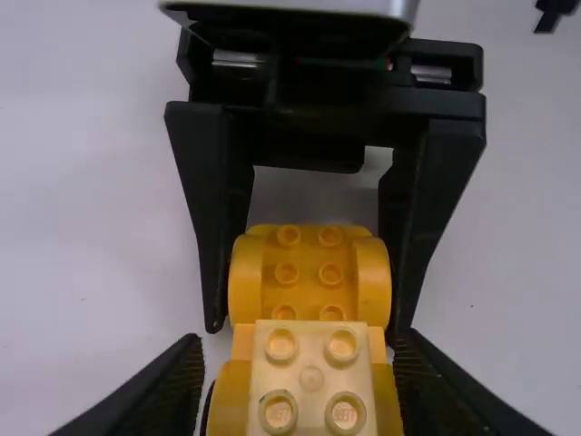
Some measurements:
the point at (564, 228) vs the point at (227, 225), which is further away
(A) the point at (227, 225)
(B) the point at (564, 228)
B
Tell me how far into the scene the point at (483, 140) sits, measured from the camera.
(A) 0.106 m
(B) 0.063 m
A
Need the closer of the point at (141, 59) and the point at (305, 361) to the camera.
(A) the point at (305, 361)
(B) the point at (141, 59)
A
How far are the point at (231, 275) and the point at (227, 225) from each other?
0.017 m
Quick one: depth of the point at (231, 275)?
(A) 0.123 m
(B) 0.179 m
A
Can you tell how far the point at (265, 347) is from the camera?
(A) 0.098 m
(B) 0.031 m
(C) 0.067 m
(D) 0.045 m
A
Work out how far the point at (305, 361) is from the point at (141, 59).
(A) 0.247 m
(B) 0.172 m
A
